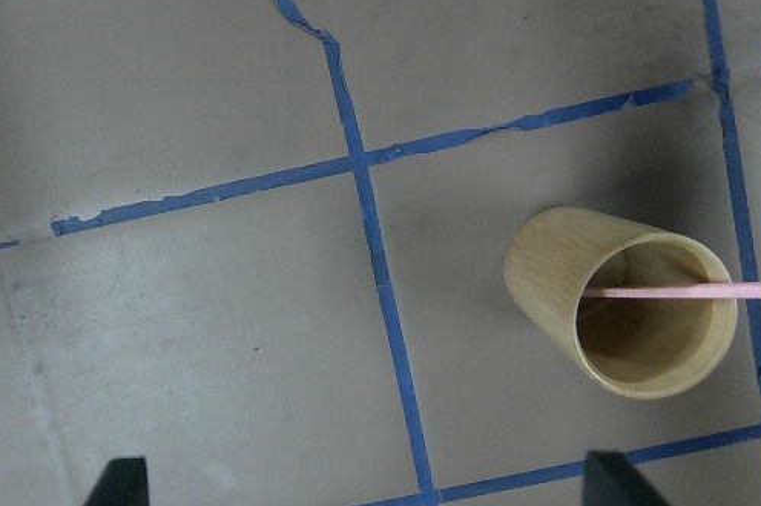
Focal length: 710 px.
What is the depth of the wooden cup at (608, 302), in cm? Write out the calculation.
Physical span ≈ 13.7 cm
Edge pixels: (505, 272), (732, 339)
Apparent span = sqrt((732 - 505)^2 + (339 - 272)^2) = 237 px
Distance from the camera = focal length * physical span / apparent span = 710 * 13.7 / 237 = 41.0 cm
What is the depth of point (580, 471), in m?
0.488
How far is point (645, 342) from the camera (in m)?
0.396
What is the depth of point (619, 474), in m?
0.132
